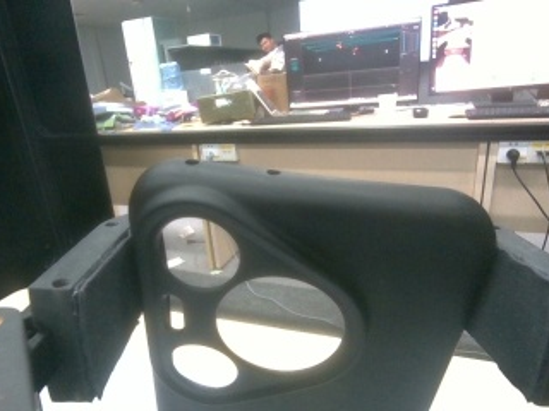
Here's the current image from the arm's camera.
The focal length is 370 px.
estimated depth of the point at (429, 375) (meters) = 0.09
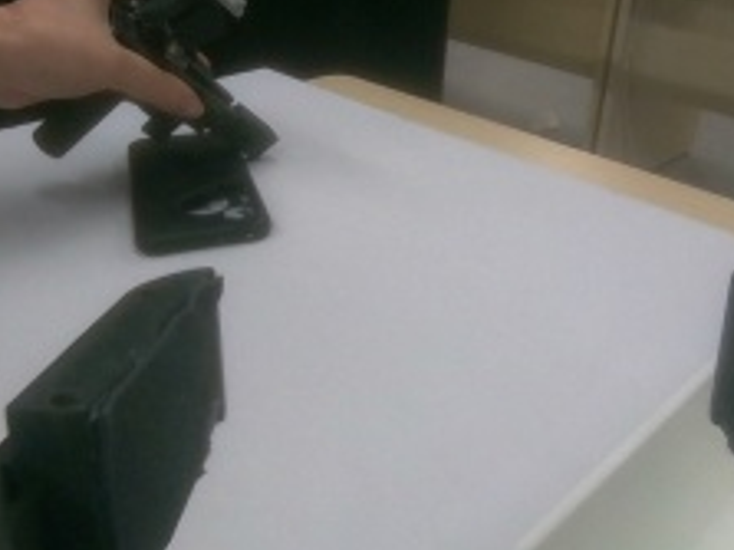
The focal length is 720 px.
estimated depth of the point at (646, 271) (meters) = 0.39
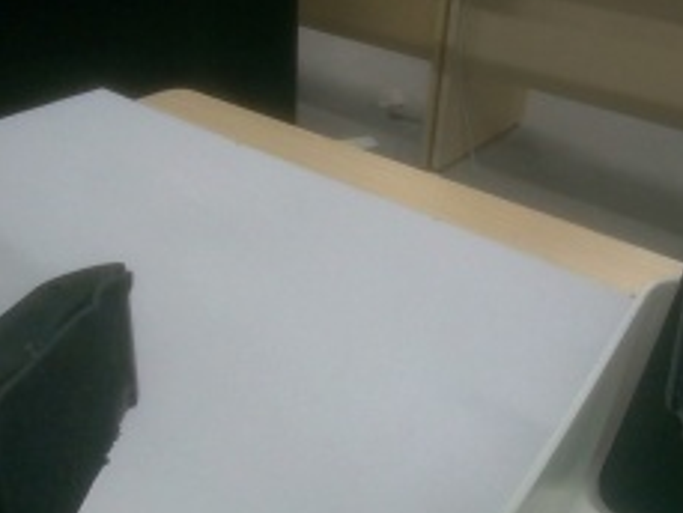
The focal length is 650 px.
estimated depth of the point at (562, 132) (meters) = 2.28
